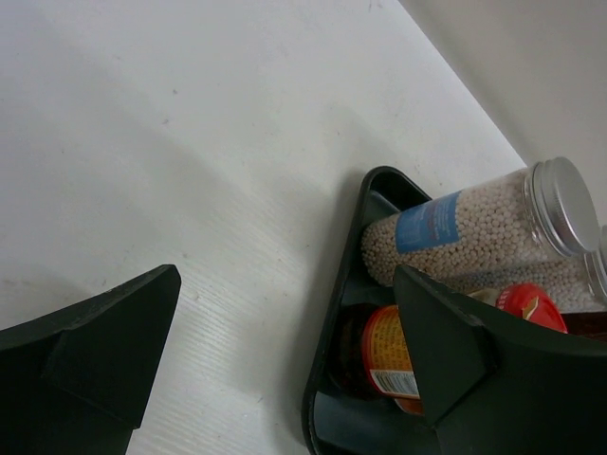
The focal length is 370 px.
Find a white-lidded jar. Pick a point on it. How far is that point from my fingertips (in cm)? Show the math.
Where the fingertips would meet: pixel (284, 274), depth ≈ 14.9 cm
White-lidded jar: pixel (532, 215), depth ≈ 20.3 cm
Ahead = object depth − fingertip depth = 20.3 − 14.9 = 5.4 cm
Right of the fingertips ≈ 13.5 cm
Down from the fingertips ≈ -2.6 cm
Total distance = √(ahead² + right² + down²) = √(5.4² + 13.5² + (-2.6)²) = 14.8 cm
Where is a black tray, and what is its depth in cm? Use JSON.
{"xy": [340, 424], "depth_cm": 25.6}
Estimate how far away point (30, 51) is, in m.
0.20
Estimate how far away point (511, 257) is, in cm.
22.3
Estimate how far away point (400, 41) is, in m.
0.44
